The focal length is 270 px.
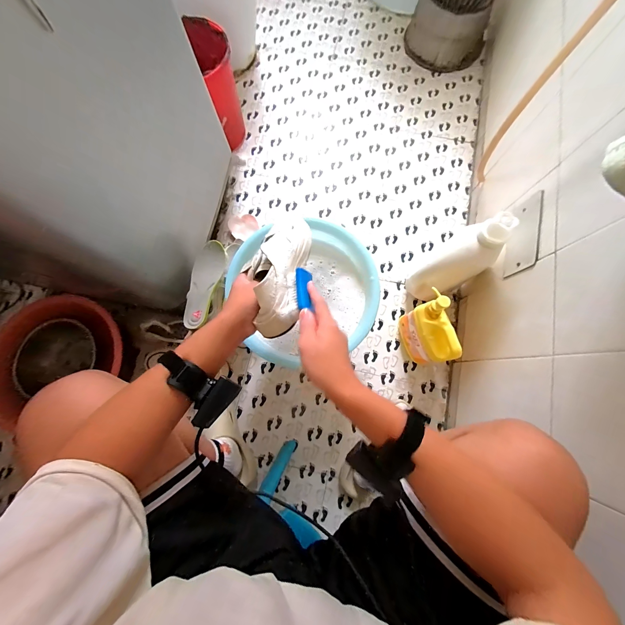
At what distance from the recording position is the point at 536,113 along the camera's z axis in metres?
0.645

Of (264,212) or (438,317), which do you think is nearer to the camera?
(438,317)

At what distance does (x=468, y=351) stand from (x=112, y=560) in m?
0.816

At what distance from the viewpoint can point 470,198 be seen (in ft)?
3.014

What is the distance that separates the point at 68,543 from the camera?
0.213 metres

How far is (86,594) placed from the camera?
0.207 meters

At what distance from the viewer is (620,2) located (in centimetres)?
46.3

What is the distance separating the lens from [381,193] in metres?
0.949

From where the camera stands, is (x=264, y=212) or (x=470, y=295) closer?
(x=470, y=295)

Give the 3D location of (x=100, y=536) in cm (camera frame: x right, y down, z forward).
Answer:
(-19.0, 20.1, 23.8)

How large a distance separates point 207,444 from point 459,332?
76.8cm

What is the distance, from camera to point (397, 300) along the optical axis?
2.821 ft

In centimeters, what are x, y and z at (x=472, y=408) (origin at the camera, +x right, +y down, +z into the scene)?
(41.6, 24.8, 68.9)

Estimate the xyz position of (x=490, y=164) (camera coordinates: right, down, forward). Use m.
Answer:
(0.542, -0.450, 0.808)

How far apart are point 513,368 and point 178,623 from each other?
0.670 m

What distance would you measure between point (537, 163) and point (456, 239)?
295mm

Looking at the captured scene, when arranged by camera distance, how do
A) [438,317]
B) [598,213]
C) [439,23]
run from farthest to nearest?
[439,23] > [438,317] > [598,213]

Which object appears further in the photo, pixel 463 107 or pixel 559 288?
pixel 463 107

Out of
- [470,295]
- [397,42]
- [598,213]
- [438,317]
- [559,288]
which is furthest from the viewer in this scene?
[397,42]

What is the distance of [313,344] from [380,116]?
1.072 m

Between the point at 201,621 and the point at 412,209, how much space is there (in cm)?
104.6

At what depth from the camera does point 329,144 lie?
3.227ft

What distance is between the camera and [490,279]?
0.709 meters
